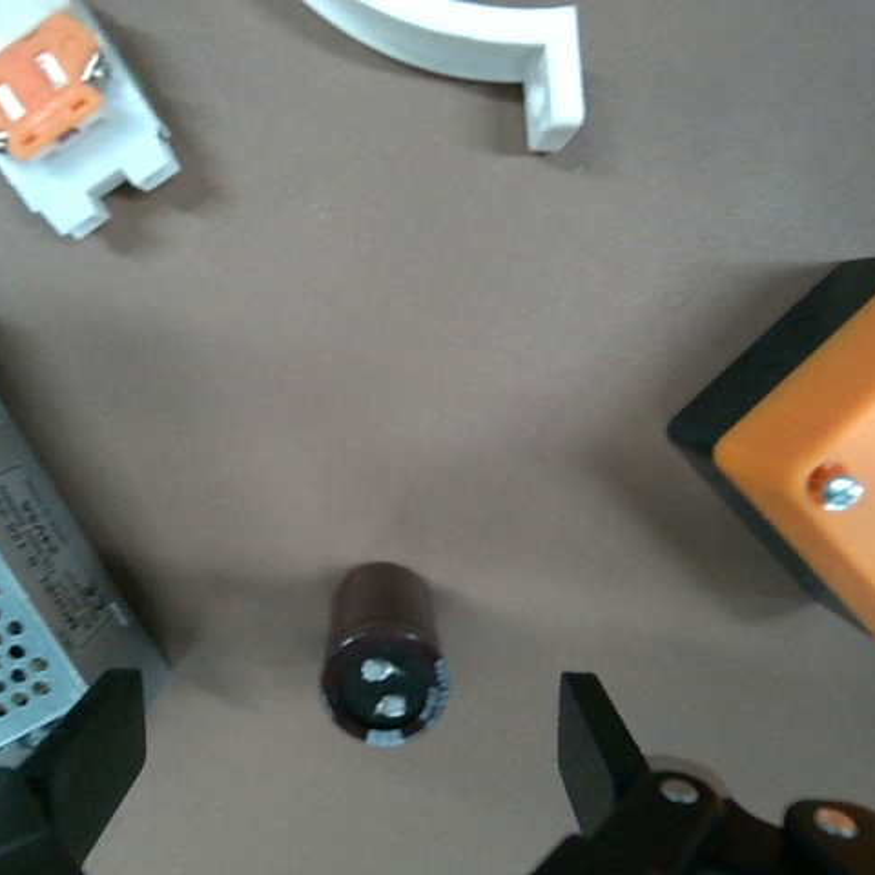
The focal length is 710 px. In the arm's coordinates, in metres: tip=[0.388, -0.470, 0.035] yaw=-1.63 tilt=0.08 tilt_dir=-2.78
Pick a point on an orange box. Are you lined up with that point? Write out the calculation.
Orange box: pixel (857, 473)
Spot straight below the gripper: (351, 712)
Gap right in the picture ~ 0.102 m
Gap up in the picture ~ 0.058 m
Picture right, in the arm's axes = (cos(yaw), sin(yaw)) = (cos(-1.63), sin(-1.63)) = (-0.059, -0.998)
Picture up, in the arm's axes = (-sin(yaw), cos(yaw)) = (0.998, -0.059)
Move = gap right * picture right + gap up * picture up = 0.102 * (-0.059, -0.998) + 0.058 * (0.998, -0.059) = (0.052, -0.105) m
New position = tip + move = (0.388, -0.470) + (0.052, -0.105) = (0.440, -0.575) m
Distance to move = sqrt(0.052**2 + (-0.105)**2) = 0.117 m
Lined up (within 0.02 m)? 0.117 >= 0.02, so no
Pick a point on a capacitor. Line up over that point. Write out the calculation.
Capacitor: pixel (389, 653)
Spot straight below the gripper: (351, 712)
Gap right in the picture ~ 0.009 m
Gap up in the picture ~ 0.015 m
Picture right, in the arm's axes = (cos(yaw), sin(yaw)) = (cos(-1.63), sin(-1.63)) = (-0.059, -0.998)
Picture up, in the arm's axes = (-sin(yaw), cos(yaw)) = (0.998, -0.059)
Move = gap right * picture right + gap up * picture up = 0.009 * (-0.059, -0.998) + 0.015 * (0.998, -0.059) = (0.014, -0.010) m
New position = tip + move = (0.388, -0.470) + (0.014, -0.010) = (0.402, -0.480) m
Distance to move = sqrt(0.014**2 + (-0.010)**2) = 0.017 m
Already lined up (within 0.02 m)? 0.017 < 0.02, so yes
